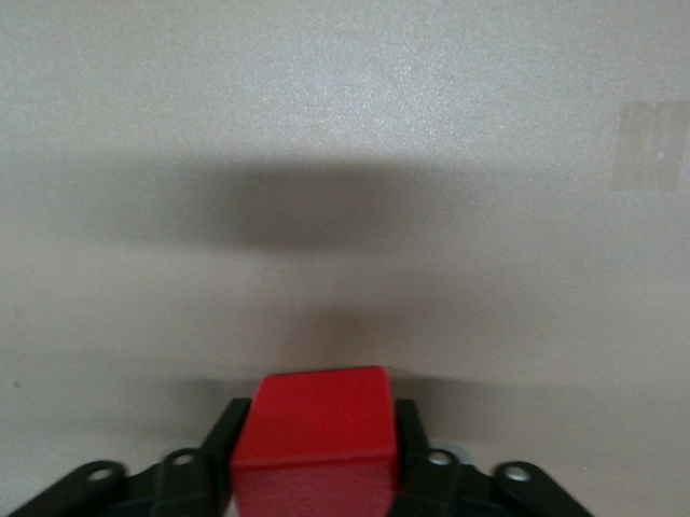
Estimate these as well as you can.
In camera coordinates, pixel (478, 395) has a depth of 6.5 inches.
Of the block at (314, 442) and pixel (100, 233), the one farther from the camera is pixel (100, 233).
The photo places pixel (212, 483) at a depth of 4.6 inches.
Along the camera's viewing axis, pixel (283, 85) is 5.3 inches out.
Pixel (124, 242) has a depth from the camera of 5.8 inches.
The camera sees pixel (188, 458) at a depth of 4.5 inches.
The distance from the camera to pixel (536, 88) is 5.3 inches.
